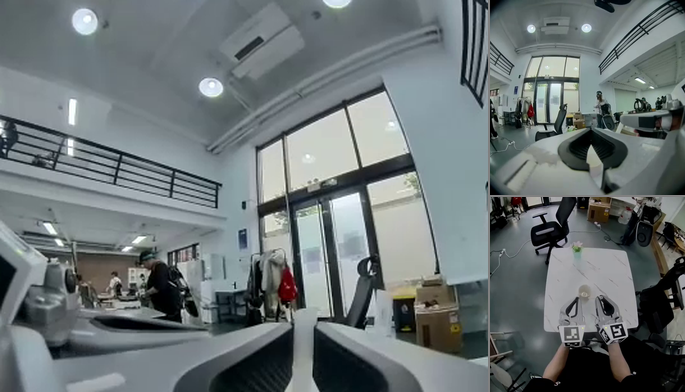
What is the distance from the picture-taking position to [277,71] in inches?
170.65

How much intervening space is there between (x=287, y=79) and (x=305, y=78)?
564 mm

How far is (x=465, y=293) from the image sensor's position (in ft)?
3.544

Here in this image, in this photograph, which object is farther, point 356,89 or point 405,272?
point 356,89

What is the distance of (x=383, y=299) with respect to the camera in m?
1.919

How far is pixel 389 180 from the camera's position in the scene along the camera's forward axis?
2.621 m

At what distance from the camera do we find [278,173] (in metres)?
4.735

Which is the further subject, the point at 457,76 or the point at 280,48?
the point at 280,48

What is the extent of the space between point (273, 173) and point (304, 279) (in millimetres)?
2679

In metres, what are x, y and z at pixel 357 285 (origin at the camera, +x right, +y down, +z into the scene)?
(0.888, 0.705, 1.253)

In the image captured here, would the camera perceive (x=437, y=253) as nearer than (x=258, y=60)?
Yes

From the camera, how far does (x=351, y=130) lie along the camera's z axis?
3.392 meters

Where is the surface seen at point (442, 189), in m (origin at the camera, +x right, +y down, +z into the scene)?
(2.600, -0.208, 1.740)

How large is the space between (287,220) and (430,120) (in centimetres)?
327.7

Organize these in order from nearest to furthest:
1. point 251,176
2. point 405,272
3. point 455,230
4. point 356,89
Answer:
point 455,230
point 405,272
point 356,89
point 251,176

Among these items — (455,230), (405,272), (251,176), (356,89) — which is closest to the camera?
(455,230)

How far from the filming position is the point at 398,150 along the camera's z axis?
2575 millimetres

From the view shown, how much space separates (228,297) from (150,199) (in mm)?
2794

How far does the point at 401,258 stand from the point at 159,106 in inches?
257.37

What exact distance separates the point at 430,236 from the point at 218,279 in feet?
15.337

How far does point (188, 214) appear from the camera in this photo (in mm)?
4861

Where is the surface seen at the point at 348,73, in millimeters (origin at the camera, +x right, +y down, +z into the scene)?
(1884, -2548, 3281)

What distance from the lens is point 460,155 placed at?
1.601 m
